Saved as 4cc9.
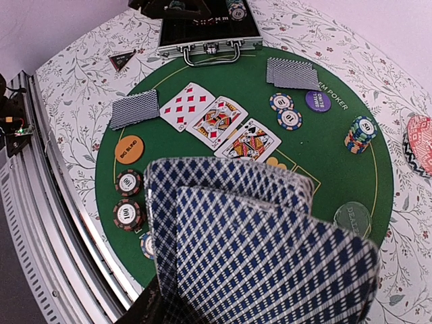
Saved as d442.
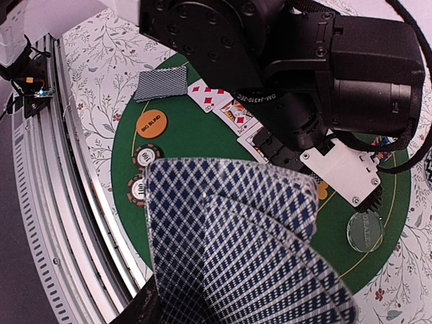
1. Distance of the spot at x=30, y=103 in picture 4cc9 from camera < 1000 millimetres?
yes
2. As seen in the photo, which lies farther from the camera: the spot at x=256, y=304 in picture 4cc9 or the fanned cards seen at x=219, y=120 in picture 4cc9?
the fanned cards seen at x=219, y=120 in picture 4cc9
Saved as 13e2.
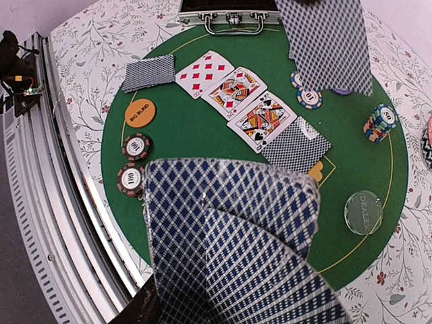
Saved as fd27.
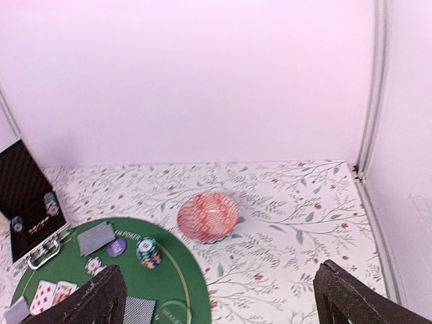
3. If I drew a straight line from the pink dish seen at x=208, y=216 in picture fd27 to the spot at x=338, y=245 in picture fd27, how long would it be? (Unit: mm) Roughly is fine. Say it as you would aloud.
two hundred sixty-eight millimetres
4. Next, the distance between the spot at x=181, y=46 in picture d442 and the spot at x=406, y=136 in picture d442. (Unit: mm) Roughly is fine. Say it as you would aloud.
one hundred thirty-six millimetres
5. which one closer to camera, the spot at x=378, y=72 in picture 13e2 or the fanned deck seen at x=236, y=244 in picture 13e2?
the fanned deck seen at x=236, y=244 in picture 13e2
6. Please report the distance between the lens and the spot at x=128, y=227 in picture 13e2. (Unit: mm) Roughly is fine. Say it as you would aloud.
two hundred seventy-four millimetres
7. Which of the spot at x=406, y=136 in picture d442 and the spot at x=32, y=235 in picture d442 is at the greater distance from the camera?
the spot at x=32, y=235 in picture d442
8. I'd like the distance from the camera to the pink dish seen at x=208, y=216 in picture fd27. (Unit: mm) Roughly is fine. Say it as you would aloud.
four hundred sixty-nine millimetres
